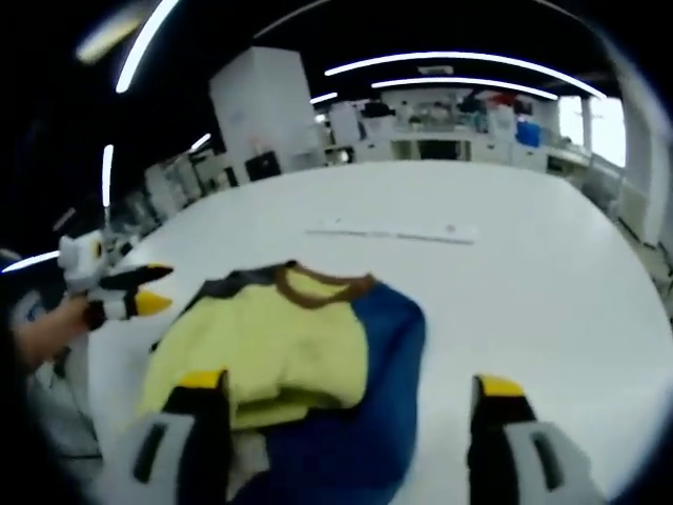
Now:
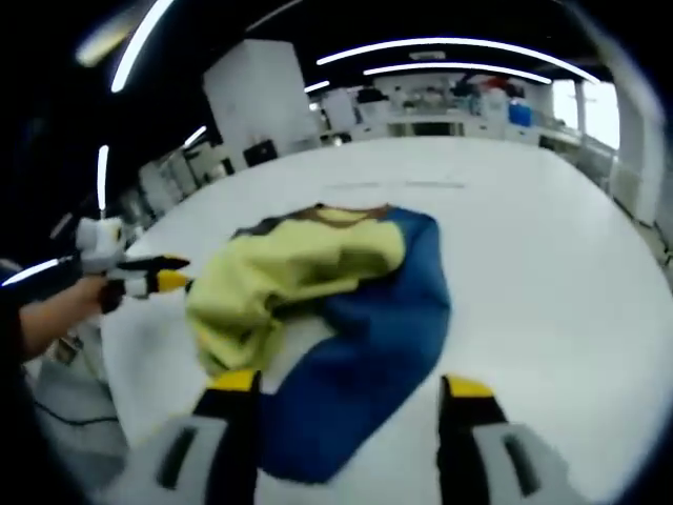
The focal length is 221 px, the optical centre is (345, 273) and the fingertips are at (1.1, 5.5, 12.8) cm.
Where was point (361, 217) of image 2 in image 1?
[335, 293]
